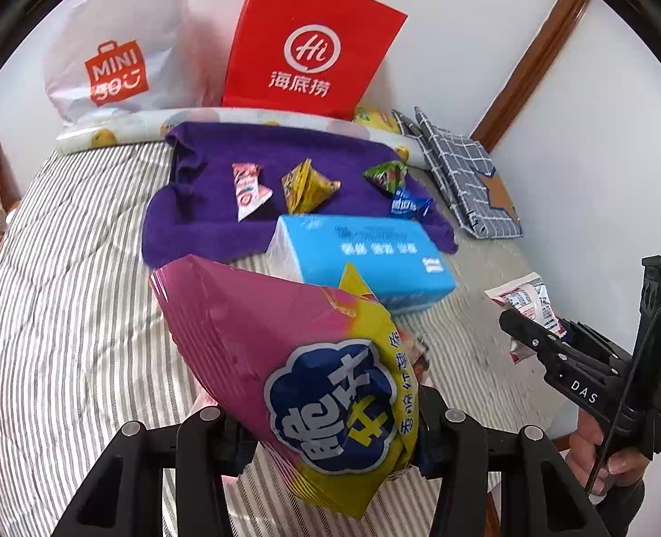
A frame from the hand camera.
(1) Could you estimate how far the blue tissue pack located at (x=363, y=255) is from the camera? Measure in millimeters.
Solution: 215 mm from the camera.
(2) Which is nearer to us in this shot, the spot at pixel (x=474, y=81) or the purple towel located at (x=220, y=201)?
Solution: the purple towel located at (x=220, y=201)
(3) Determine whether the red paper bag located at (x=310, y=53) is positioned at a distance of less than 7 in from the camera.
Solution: no
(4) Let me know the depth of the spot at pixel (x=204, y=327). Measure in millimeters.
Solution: 66 mm from the camera.
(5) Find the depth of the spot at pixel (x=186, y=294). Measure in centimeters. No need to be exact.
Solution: Roughly 7 cm from the viewpoint.
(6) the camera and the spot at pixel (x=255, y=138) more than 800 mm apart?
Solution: no
